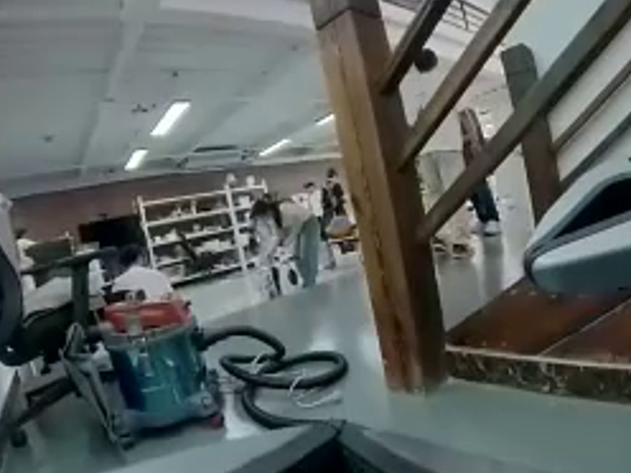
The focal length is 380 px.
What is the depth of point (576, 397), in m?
0.891
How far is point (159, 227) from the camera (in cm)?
536.9
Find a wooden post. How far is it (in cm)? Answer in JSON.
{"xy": [352, 39], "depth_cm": 102.3}
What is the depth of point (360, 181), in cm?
112.8
